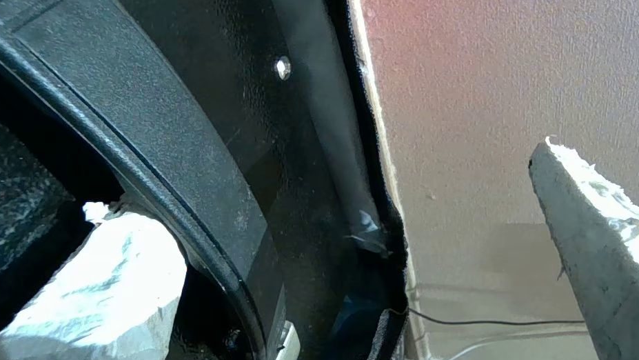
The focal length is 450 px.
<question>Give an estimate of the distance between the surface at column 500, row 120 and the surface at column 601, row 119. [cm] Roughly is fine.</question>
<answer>About 9 centimeters apart.</answer>
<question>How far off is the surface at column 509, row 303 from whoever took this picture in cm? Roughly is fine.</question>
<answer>Roughly 66 centimeters.</answer>
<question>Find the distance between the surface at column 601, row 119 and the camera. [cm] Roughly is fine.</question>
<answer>It's 38 centimeters away.</answer>
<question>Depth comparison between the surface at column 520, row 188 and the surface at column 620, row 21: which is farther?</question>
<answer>The surface at column 520, row 188 is further away.</answer>
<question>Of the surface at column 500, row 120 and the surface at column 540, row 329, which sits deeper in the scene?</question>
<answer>The surface at column 540, row 329 is the farther one.</answer>
